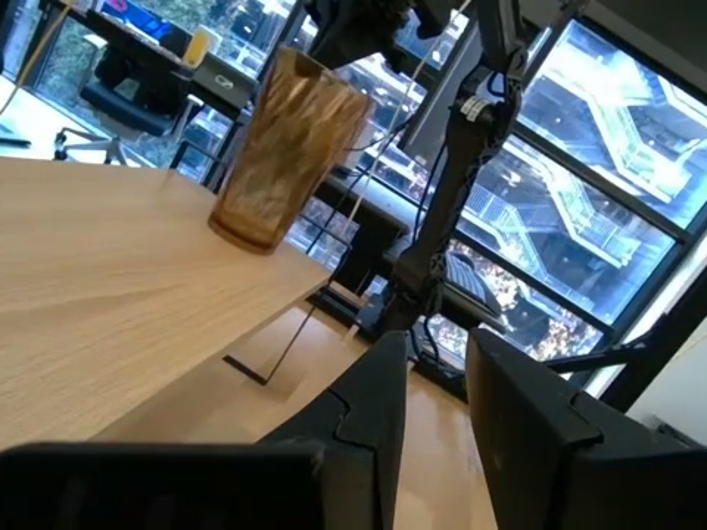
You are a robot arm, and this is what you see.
The spot at pixel (140, 121) sits 258.3 centimetres from the camera.
When the spot at pixel (703, 94) and the spot at pixel (149, 331) are compared by distance to the camera, the closer is the spot at pixel (149, 331).
The actual distance between the spot at pixel (703, 94) and the spot at pixel (102, 436) is close to 371.1 centimetres.
Of the spot at pixel (625, 420) and the spot at pixel (80, 401), the one farther from the camera is the spot at pixel (80, 401).
The spot at pixel (106, 36) is at a depth of 204.0 centimetres.
The camera's distance to the spot at pixel (102, 436) comes out to 17.8 centimetres.
